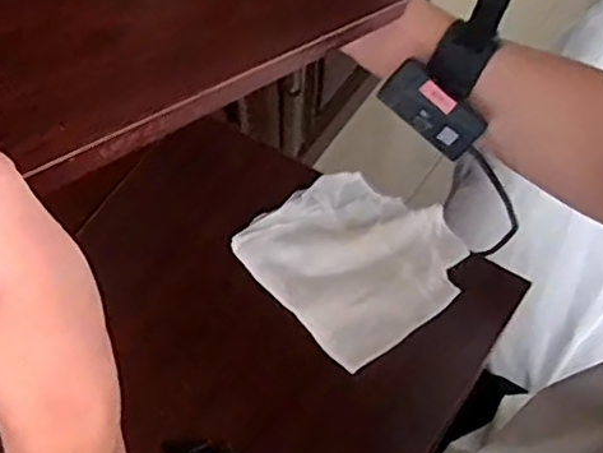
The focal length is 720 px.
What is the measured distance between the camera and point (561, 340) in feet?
2.31

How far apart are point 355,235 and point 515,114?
0.592 ft

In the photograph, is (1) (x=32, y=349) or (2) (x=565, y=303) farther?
(2) (x=565, y=303)

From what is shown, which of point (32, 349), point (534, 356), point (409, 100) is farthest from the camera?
point (534, 356)

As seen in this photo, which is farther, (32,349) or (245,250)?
(245,250)

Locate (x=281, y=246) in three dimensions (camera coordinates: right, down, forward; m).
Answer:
(-0.019, 0.018, 0.633)

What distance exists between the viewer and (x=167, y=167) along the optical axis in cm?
64.3

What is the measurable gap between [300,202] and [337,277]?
81mm

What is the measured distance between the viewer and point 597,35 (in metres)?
0.81

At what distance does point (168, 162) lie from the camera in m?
0.64

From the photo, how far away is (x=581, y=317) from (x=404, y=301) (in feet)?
0.71

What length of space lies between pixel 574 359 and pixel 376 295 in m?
0.23

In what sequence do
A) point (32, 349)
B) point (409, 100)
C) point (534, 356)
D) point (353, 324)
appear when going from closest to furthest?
point (32, 349) → point (409, 100) → point (353, 324) → point (534, 356)

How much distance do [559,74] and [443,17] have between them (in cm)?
8.7

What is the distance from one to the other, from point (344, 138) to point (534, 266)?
1.267 ft

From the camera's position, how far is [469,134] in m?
0.48

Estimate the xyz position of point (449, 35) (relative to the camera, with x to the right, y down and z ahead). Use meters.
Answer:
(0.098, -0.127, 0.496)

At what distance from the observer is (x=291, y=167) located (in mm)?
665

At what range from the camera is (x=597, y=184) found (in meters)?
0.49

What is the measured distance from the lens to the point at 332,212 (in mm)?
638

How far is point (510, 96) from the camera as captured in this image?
497 millimetres

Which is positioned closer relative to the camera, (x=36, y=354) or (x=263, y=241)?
(x=36, y=354)

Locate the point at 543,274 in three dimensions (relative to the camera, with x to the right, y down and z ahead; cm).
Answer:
(23.4, 4.8, 71.7)
